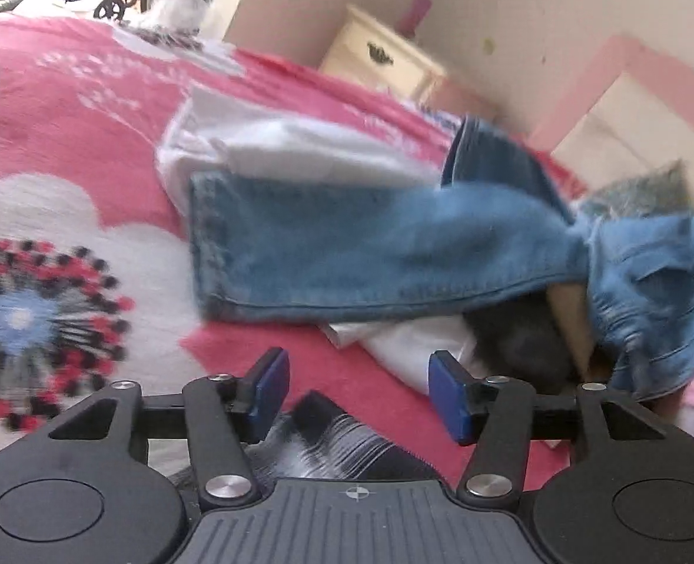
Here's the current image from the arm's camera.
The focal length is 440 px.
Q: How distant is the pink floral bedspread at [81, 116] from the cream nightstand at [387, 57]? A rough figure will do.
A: approximately 42 in
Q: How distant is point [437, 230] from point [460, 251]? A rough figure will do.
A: approximately 1 in
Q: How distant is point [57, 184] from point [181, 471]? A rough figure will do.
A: approximately 8 in
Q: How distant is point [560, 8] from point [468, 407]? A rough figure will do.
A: approximately 59 in
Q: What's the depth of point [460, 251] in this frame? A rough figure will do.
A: approximately 13 in
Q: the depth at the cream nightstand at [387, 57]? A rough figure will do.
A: approximately 46 in
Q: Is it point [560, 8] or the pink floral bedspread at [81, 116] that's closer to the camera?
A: the pink floral bedspread at [81, 116]
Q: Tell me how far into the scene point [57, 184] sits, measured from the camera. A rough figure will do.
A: approximately 10 in
